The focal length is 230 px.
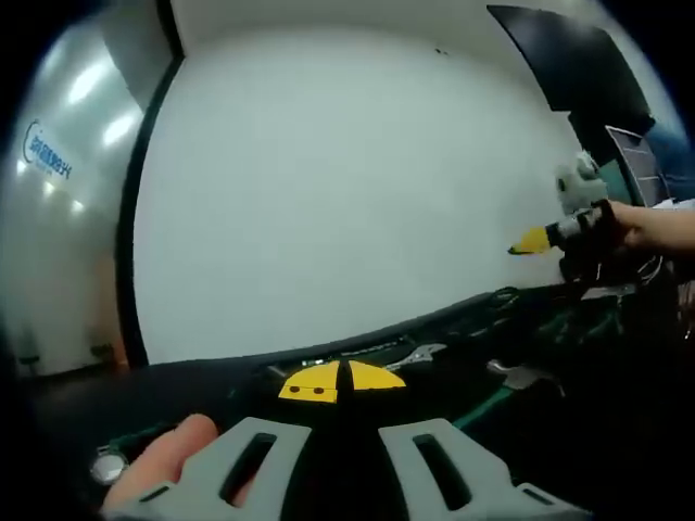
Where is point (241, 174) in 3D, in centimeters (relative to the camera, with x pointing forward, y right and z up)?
(64.3, -35.7, 27.3)

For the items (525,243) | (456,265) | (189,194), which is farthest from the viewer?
(456,265)

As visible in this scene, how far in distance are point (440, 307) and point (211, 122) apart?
1086 mm

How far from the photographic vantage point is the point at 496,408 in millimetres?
110

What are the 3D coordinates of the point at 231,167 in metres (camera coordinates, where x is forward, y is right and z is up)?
(0.638, -0.397, 0.300)

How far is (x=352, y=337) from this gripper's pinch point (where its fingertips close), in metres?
0.543

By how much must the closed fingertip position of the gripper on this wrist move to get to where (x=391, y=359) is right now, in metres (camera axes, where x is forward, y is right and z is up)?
(0.157, 0.054, -0.083)

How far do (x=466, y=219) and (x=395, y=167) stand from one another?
337 millimetres

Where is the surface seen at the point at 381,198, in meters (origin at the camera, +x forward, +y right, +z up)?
(0.735, 0.095, 0.201)

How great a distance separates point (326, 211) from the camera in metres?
0.687

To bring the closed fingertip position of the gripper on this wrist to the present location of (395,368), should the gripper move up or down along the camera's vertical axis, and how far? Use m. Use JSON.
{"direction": "down", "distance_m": 0.079}

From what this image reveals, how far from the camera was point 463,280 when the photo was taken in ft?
2.502

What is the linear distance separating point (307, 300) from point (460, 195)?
2.258 ft

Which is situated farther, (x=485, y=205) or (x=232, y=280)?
(x=485, y=205)

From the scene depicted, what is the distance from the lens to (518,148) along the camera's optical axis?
98.9cm

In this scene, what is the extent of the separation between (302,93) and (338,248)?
655 mm

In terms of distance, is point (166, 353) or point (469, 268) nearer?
point (166, 353)

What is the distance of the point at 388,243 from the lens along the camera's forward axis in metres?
0.716

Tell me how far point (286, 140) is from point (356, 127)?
265 mm

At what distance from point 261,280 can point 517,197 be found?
1185 millimetres

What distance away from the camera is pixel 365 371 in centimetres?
9.3

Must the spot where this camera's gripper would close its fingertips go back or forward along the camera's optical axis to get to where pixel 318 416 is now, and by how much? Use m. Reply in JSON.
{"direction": "back", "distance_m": 0.062}

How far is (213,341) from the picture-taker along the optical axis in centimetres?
54.8

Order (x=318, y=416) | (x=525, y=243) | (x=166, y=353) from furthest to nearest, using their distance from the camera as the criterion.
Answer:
1. (x=166, y=353)
2. (x=525, y=243)
3. (x=318, y=416)

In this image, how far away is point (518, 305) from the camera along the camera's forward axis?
34.7 cm

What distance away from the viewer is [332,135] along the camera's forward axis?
28.86 inches

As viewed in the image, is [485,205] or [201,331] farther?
[485,205]
